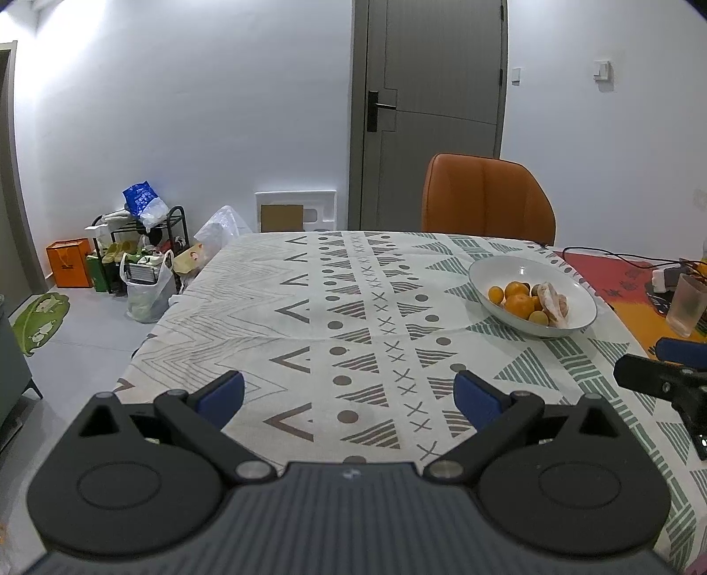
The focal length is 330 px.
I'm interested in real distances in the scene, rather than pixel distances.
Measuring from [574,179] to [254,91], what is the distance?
5.298ft

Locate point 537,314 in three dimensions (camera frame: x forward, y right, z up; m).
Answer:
(0.362, 0.233, -0.023)

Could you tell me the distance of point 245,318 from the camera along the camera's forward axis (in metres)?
0.395

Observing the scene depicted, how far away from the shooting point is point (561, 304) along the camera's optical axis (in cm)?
40.4

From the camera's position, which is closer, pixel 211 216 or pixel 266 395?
pixel 266 395

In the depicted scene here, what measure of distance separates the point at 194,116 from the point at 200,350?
1.717 m

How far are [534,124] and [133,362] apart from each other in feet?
5.845

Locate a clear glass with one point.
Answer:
(684,305)

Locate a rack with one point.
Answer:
(170, 231)

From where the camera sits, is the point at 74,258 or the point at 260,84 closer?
the point at 260,84

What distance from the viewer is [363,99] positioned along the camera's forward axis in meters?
1.522

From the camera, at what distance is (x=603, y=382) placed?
30.0 cm

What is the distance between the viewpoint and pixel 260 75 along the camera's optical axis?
1419 mm

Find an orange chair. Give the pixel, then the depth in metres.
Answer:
(486, 198), 0.916 metres

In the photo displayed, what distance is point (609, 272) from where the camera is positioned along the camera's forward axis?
1.930 feet

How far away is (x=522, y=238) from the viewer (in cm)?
92.9

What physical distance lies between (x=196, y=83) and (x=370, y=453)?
1940 millimetres

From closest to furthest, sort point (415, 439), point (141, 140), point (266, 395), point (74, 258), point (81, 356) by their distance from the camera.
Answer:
point (415, 439) < point (266, 395) < point (81, 356) < point (141, 140) < point (74, 258)

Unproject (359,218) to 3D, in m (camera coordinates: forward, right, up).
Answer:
(1.856, 0.051, 0.442)

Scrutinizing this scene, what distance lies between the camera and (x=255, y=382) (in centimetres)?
30.4

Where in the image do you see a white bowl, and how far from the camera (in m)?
(570, 288), 0.439 m
